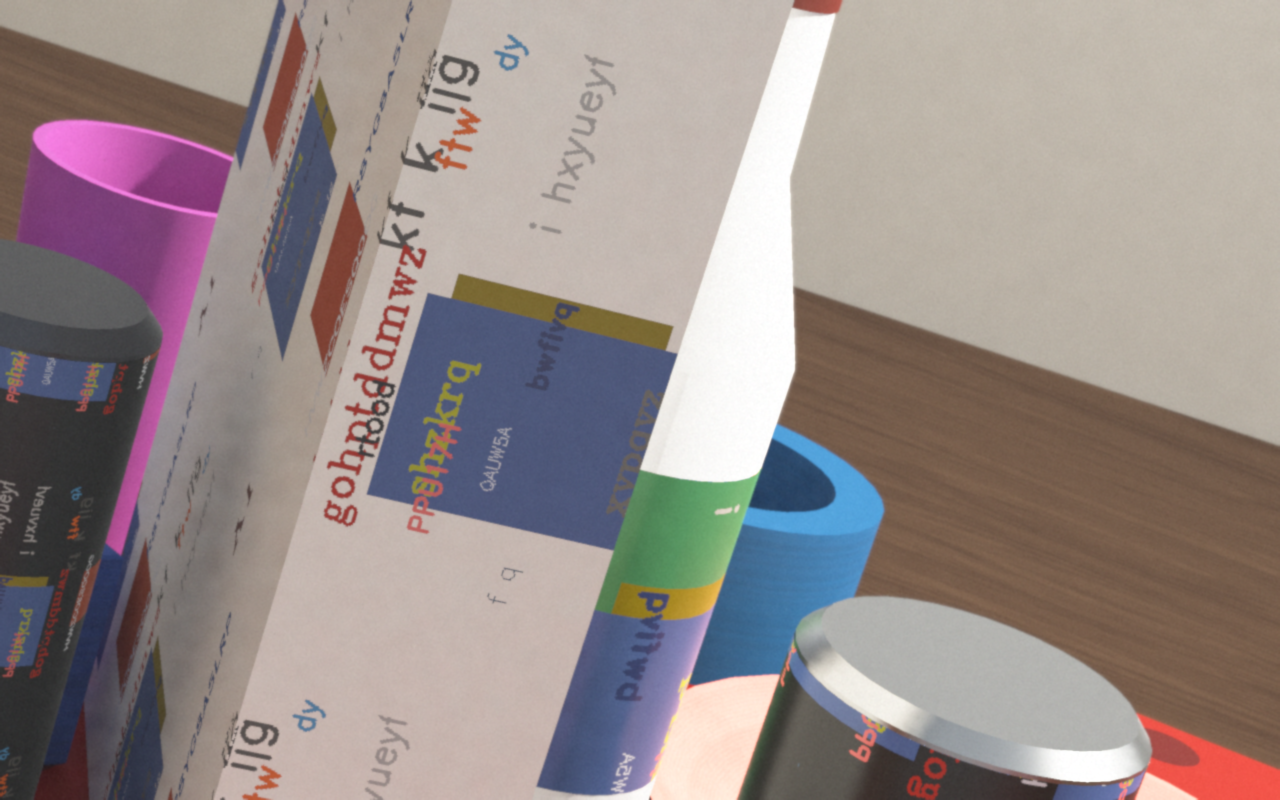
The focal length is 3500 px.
- camera to the point at column 98, row 676 distance pls
I need it in inches.
= 31.5
- Determine the distance from the point at column 98, row 676 to the point at column 1095, row 64. I need it in inches.
= 140.3
- I'd like to know the distance between the point at column 51, row 232 and the point at column 667, row 421. I need it in inches.
= 7.7
- distance from camera to the point at column 379, row 423 (inches)?
= 23.5
- How far off is the point at column 241, row 417 from whoever took this picture (inches)?
= 27.0
- Looking at this photo, would you say the point at column 984, row 634 is nearer to the camera than the point at column 1095, row 64?
= Yes.
- Please estimate how far the point at column 984, row 634 lies from the point at column 241, row 417. I need it in inches.
= 6.2
